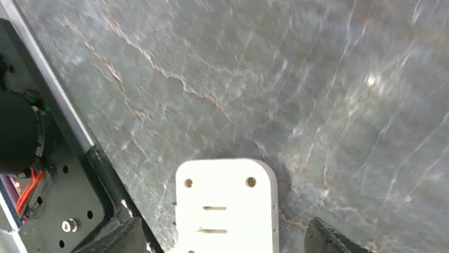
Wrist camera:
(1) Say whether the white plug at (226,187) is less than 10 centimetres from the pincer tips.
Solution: Yes.
